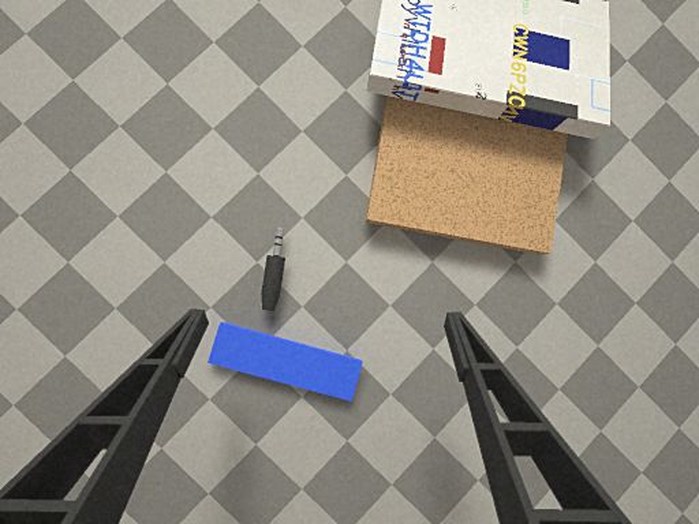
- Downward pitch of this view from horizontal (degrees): 85
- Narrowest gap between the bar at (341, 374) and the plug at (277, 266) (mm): 12
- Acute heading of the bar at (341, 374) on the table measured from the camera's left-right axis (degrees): 16
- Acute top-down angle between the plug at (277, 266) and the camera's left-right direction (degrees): 82
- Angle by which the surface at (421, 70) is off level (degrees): 10
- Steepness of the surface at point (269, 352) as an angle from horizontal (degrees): 0
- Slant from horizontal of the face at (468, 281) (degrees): 0
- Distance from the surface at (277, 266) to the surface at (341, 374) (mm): 60
